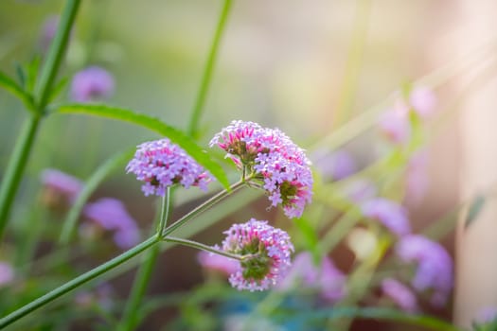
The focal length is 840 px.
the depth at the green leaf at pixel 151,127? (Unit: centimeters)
about 29.4cm
